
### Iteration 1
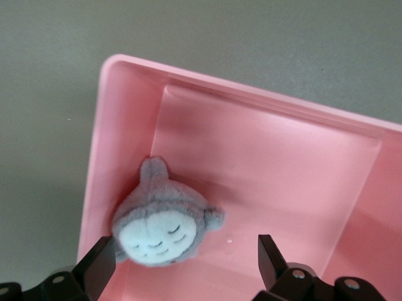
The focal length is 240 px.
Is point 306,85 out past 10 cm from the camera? yes
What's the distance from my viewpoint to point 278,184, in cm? 24.9 cm
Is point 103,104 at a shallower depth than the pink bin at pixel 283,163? yes

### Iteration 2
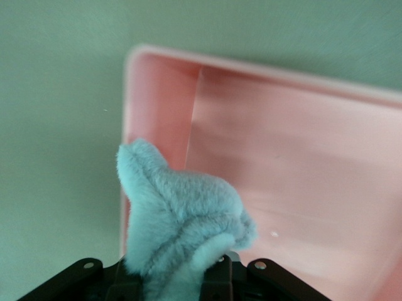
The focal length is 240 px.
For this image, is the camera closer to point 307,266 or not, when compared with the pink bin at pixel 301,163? no
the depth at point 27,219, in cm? 39.5 cm
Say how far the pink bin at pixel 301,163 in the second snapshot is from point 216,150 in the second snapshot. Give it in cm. 8.2 cm
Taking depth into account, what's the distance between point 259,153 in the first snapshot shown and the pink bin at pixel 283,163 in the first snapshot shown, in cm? 2.5 cm
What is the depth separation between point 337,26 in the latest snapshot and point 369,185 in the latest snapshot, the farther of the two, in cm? 3.3 cm
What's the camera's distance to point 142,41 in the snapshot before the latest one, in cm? 23.9 cm
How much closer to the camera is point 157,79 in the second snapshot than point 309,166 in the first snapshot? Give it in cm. 7.0 cm
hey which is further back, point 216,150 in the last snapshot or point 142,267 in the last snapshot point 216,150 in the last snapshot
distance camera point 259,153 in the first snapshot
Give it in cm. 24.6 cm
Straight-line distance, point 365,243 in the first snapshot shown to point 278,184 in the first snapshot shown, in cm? 8.9 cm
